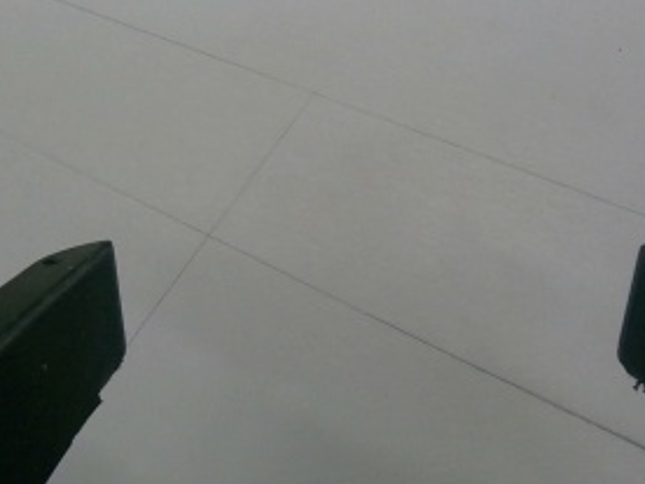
**Question:** What's the range from the camera to pixel (342, 181)?
**Answer:** around 230mm

**Question:** How much distance lies between pixel (615, 431) and pixel (379, 412), point to point?
**Answer:** around 81mm

**Question:** Roughly how far is pixel (141, 272) from pixel (225, 335) in the actual scene?
**Answer:** around 47mm

**Question:** What's the depth of pixel (615, 431) in this frame?
**Answer:** around 175mm

**Question:** Pick the nearer of pixel (141, 272) and pixel (379, 412).
**Answer:** pixel (379, 412)

**Question:** Please determine whether pixel (225, 335) is closer to the camera than pixel (517, 125). (yes/no)
**Answer:** yes

**Question:** What is the depth value of pixel (363, 347)?
**Answer:** around 194mm

